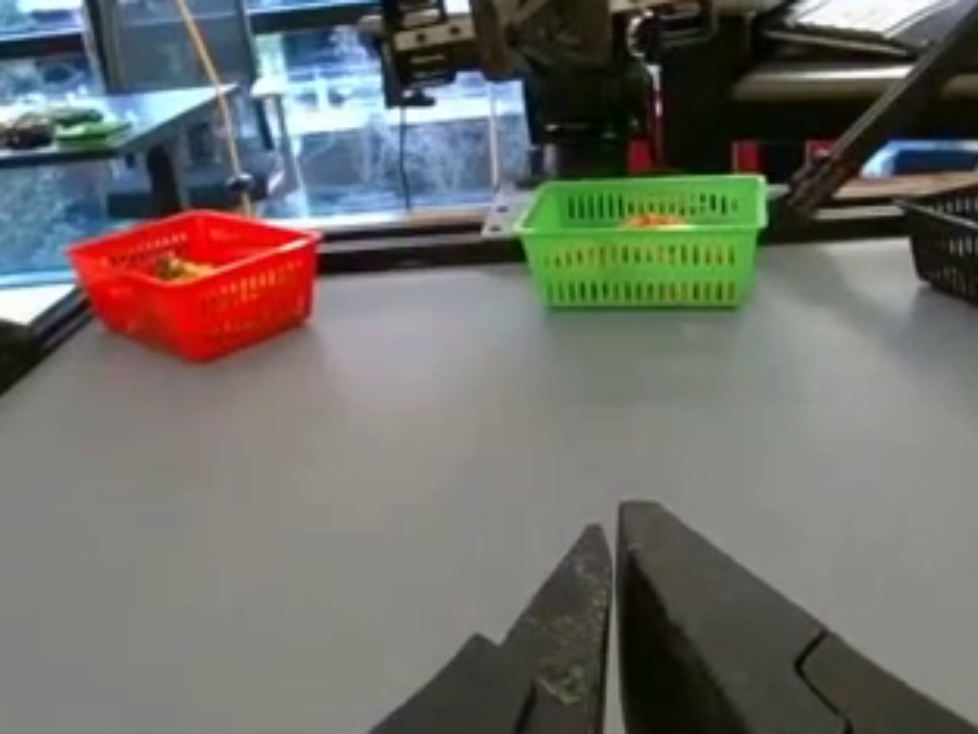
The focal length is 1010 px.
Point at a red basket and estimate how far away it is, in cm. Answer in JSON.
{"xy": [220, 310], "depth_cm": 62.3}
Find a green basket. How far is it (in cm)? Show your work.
Position in the image: (601, 263)
Edge pixels: (523, 242), (754, 242)
Size in pixels = 754 − 523 = 231 px
Physical size ≈ 14.0 cm
Depth = focal length × physical size / size in pixels = 1010 × 14.0 / 231 = 61.2 cm
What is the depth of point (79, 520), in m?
0.463
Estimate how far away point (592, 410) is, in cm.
52.0
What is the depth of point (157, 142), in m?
2.176
